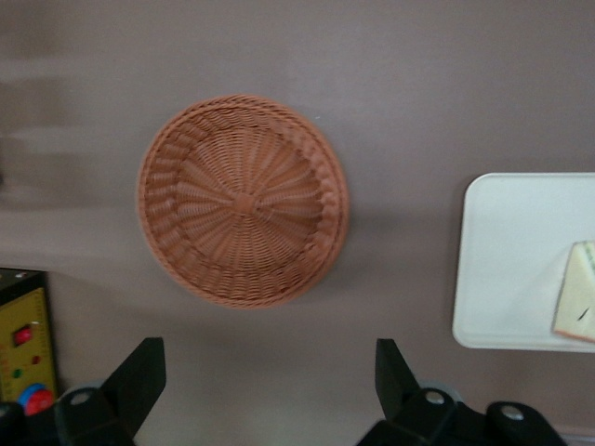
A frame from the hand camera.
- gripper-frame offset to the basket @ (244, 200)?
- left 7 centimetres, then up 3 centimetres, then forward 38 centimetres
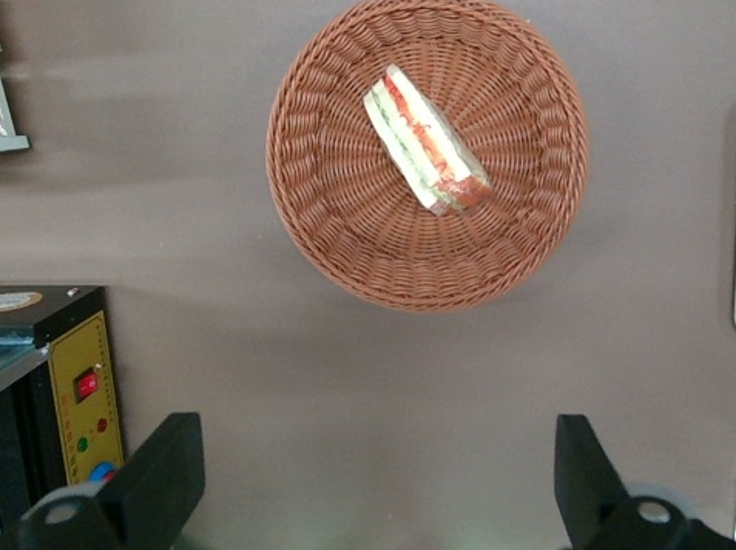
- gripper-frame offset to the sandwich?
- right 1 centimetre, then up 7 centimetres, then forward 34 centimetres
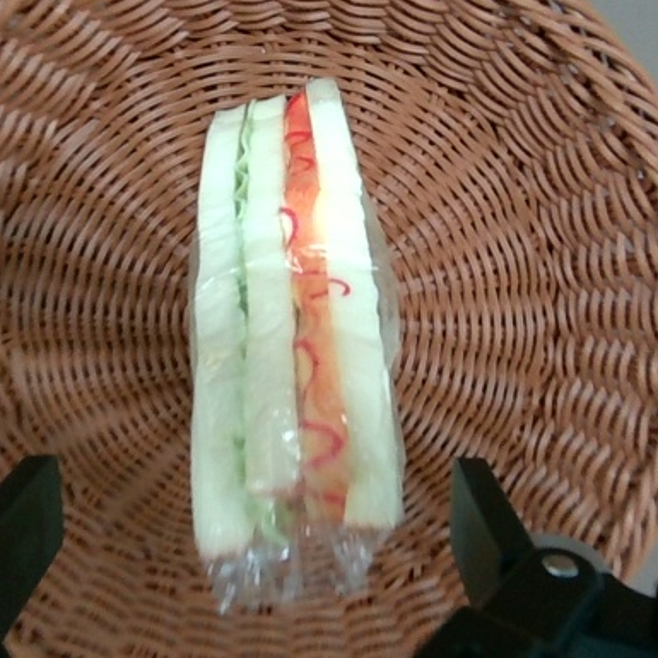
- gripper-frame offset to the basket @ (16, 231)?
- left 10 centimetres, then up 5 centimetres, then forward 10 centimetres
